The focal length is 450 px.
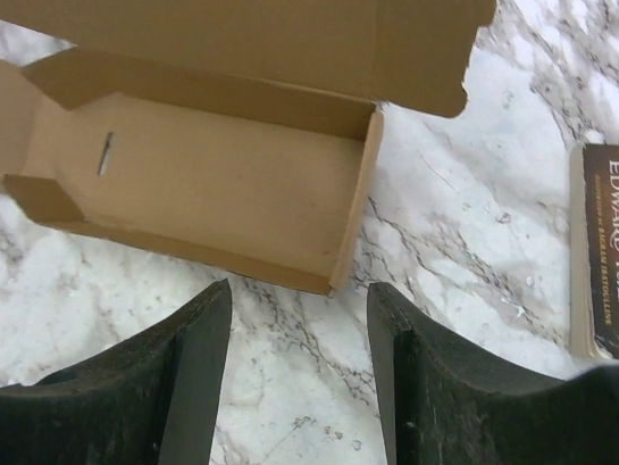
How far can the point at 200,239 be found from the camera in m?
0.29

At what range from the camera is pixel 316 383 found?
0.27m

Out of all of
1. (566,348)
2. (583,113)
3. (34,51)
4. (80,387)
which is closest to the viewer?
(80,387)

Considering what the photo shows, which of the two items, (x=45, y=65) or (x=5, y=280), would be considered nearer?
(x=45, y=65)

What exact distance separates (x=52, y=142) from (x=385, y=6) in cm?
24.9

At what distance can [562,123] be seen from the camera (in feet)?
0.93

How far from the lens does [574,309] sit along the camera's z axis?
26.2cm

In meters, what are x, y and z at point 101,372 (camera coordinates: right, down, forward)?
(-0.036, 0.024, 0.077)

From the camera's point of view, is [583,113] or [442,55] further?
[583,113]

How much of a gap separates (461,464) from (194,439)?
2.57 inches

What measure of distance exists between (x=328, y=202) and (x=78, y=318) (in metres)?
0.18

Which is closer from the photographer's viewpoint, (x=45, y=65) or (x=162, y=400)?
(x=162, y=400)

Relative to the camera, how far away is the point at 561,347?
0.863 ft

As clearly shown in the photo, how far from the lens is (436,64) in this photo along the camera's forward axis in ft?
0.57

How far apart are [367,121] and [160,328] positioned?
0.547 feet

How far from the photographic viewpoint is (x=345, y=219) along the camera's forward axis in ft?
0.89

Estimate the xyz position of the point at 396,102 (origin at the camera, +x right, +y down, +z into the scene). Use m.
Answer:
(0.040, -0.058, 0.201)

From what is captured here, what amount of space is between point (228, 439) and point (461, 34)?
0.25 metres

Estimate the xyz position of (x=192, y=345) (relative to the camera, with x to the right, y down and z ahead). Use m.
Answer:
(-0.026, 0.025, 0.100)

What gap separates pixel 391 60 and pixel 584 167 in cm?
15.5

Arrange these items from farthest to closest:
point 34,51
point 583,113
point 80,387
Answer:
point 34,51, point 583,113, point 80,387

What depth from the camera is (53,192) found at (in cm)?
29.6

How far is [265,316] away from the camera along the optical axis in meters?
0.28
